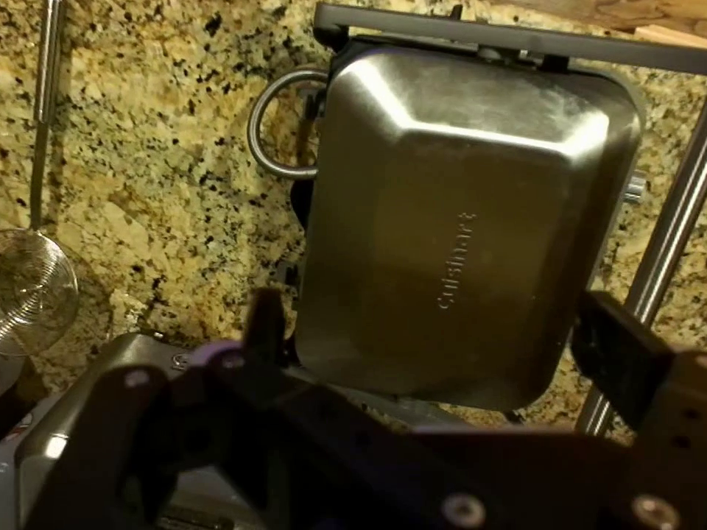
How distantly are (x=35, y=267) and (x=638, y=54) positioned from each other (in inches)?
24.33

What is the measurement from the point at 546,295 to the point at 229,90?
34.6 centimetres

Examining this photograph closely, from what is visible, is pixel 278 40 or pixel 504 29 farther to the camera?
pixel 278 40

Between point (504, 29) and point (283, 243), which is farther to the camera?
point (283, 243)

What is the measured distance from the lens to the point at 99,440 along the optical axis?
0.087 meters

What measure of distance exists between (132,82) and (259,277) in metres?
0.236

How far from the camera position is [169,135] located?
54.3 centimetres

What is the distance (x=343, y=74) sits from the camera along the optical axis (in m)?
0.378

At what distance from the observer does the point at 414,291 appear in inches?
16.56

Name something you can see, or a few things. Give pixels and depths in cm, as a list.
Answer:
- metal lid (459,235): 40.0 cm

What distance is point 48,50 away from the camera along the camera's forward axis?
1.662 ft

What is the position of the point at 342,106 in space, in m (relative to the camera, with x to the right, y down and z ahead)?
(-0.008, -0.112, 0.383)

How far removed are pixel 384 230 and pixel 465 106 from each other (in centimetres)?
10.3

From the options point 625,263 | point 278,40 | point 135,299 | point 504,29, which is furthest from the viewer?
point 135,299

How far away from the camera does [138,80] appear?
1.719 feet

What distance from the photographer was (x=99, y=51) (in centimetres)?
51.6

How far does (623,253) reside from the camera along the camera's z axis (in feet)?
1.821

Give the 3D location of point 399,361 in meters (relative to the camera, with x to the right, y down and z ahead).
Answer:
(0.038, 0.080, 0.452)
